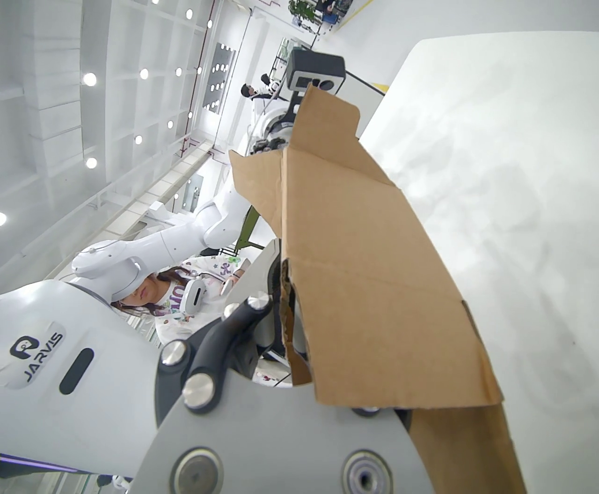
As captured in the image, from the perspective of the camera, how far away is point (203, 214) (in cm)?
56.4

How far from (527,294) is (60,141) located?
5770mm

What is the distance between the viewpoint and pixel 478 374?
0.210 ft

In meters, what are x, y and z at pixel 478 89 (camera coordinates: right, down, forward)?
(0.244, -0.190, 0.281)

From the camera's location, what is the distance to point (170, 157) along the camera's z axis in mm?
6178

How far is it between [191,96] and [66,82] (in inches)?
126.01

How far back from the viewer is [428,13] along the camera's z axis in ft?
5.223

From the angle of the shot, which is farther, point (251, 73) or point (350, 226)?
point (251, 73)

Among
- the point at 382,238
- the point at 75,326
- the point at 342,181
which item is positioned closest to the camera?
the point at 382,238

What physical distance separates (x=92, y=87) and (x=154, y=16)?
75.67 inches

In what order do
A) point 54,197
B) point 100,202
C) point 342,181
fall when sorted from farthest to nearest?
point 100,202, point 54,197, point 342,181

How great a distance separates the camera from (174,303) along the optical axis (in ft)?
3.003

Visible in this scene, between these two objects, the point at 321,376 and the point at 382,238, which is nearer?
the point at 321,376

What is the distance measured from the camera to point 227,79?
5942 mm

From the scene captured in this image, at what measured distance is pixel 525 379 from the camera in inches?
6.02

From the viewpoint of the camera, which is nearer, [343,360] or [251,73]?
[343,360]

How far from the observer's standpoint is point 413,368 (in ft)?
0.208

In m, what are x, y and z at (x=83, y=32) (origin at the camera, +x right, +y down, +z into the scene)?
(-3.586, -3.344, 3.303)

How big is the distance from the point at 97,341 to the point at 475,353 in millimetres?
501

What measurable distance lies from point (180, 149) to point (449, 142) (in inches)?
295.01

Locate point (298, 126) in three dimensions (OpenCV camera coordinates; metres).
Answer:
(0.001, -0.061, 0.128)

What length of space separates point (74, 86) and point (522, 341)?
5913mm

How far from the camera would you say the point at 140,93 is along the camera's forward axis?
15.196 ft
